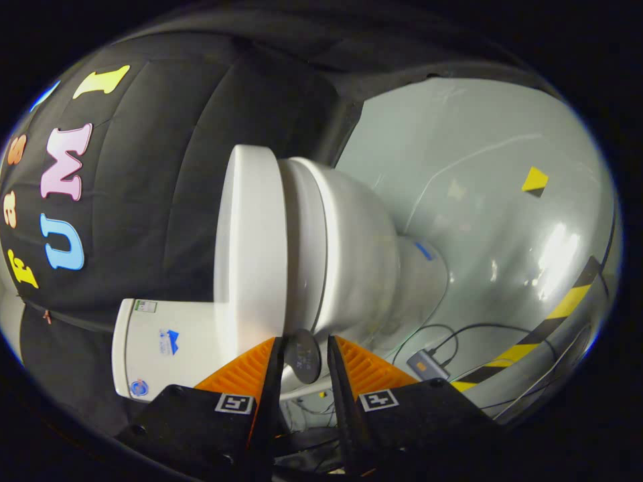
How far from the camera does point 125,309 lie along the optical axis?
352mm

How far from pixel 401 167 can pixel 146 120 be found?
0.831 m

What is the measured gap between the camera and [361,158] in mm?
716

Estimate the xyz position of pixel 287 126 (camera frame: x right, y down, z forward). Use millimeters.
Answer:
(-118, -494, 708)

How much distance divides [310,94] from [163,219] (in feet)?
2.599

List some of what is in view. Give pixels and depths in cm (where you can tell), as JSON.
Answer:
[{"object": "small dark round panel", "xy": [303, 355]}, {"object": "tank", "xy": [164, 345], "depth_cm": 32.4}, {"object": "pale grey floor", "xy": [472, 174], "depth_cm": 33.9}, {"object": "black cloth wall", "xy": [171, 167], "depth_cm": 58.1}, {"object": "small box", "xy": [427, 365]}]

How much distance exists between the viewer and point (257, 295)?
123 mm

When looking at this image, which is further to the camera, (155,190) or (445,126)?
(155,190)

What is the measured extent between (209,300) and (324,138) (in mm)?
1017

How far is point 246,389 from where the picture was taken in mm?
73

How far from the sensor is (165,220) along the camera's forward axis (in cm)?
66.6

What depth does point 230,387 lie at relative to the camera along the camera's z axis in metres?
0.073

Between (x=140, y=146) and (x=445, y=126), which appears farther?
(x=140, y=146)

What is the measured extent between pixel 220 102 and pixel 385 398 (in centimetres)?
85.6

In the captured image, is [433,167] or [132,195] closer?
[433,167]

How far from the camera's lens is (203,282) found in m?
0.891

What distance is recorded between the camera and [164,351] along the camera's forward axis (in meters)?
0.310

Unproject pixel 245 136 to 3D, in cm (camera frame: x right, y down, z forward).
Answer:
(-25.7, -42.6, 65.5)
